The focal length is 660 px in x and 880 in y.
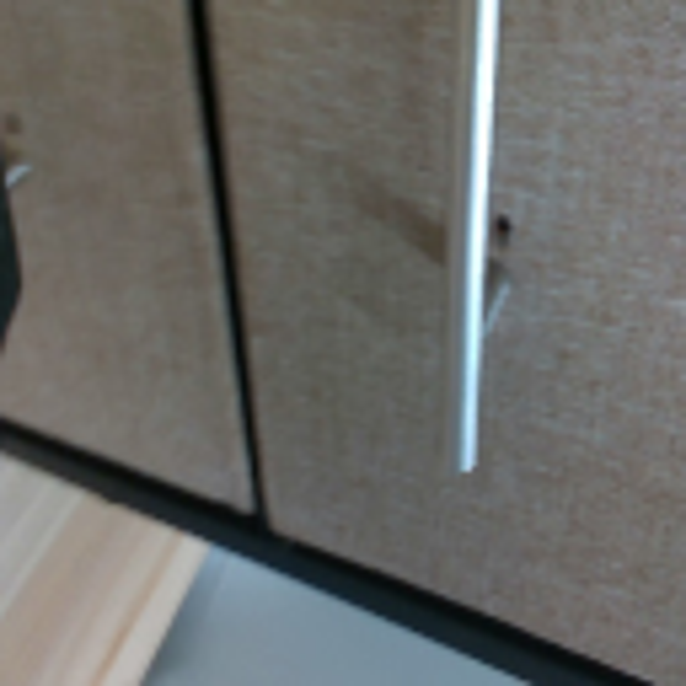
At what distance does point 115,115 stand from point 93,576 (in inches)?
15.65

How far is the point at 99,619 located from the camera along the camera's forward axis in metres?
0.593

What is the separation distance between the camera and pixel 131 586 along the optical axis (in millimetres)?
631

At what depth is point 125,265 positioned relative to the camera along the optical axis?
0.308 metres

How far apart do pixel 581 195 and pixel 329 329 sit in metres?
0.109

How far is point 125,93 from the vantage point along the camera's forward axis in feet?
0.881

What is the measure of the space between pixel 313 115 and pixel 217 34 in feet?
0.136

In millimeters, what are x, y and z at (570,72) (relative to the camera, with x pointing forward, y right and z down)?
(199, 67, -60)

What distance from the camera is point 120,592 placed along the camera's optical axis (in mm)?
617

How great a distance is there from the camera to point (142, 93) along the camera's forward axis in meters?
0.266

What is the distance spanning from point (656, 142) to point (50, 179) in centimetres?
24.9

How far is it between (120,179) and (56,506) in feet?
1.028

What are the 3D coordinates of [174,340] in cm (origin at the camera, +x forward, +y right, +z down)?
(31.6, -8.1, 0.0)

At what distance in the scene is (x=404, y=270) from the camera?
25.0 cm

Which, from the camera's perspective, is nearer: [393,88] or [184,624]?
[393,88]

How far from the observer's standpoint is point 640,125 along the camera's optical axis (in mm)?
197

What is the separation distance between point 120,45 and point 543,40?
0.525 feet

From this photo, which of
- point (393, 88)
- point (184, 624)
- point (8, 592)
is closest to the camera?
point (393, 88)

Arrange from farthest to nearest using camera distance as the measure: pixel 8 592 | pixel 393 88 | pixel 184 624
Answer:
1. pixel 184 624
2. pixel 8 592
3. pixel 393 88

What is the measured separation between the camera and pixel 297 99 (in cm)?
24.0

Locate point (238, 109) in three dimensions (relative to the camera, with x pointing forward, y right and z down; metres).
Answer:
(0.251, -0.040, -0.066)

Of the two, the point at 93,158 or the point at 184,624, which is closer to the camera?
the point at 93,158

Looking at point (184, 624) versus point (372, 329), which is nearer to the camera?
point (372, 329)
